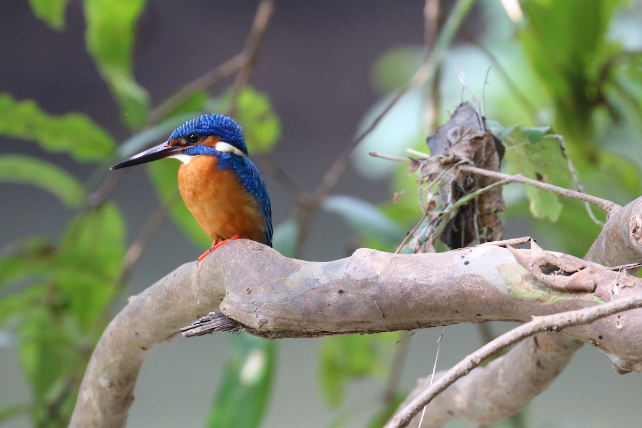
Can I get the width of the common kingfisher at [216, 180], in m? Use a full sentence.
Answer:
A grasp on the common kingfisher at [216, 180] requires a jaw opening of about 0.040 m.
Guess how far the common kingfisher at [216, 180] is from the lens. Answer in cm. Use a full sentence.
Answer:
The z-distance from the camera to the common kingfisher at [216, 180] is 49.3 cm.
